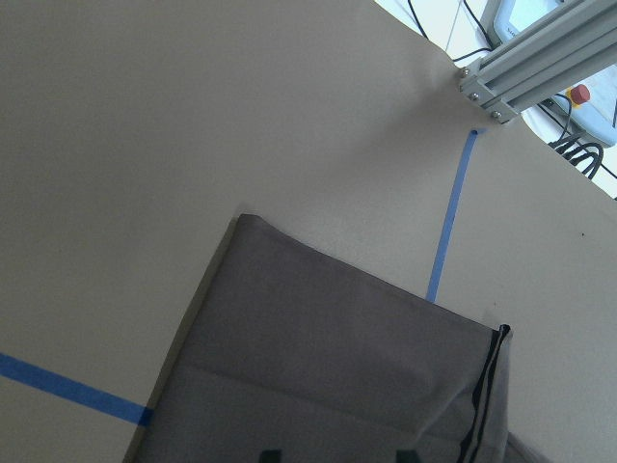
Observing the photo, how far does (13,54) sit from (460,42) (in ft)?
1.89

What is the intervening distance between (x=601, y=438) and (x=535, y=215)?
23.2 cm

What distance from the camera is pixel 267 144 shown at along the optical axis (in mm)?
341

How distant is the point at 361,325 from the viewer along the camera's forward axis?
0.34 meters

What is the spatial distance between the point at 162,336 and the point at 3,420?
0.290ft

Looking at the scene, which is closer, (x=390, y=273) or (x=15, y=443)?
(x=15, y=443)

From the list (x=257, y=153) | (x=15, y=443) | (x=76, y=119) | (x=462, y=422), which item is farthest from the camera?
(x=462, y=422)

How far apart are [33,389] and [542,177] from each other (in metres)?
0.50

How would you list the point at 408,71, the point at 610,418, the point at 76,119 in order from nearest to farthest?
the point at 76,119
the point at 408,71
the point at 610,418

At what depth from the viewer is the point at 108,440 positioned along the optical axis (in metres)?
0.25

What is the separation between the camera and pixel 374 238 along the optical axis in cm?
36.9

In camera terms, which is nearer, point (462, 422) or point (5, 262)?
point (5, 262)

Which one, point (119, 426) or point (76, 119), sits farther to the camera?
point (76, 119)

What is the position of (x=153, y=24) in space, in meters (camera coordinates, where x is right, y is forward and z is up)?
(-0.111, 0.319, 0.149)

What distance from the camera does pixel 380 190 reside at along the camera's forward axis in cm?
38.3

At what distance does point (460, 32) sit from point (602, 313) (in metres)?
0.43

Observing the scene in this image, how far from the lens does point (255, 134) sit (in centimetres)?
33.8

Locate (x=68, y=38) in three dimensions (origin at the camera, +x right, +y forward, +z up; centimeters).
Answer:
(-15.6, 28.9, 12.7)

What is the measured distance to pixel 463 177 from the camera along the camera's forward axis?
43.5 centimetres

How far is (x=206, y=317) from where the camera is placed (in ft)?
0.95

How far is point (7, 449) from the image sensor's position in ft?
0.75

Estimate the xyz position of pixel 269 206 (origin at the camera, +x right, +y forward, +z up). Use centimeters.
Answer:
(-2.9, 33.0, 2.0)

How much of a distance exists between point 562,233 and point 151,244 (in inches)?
16.92
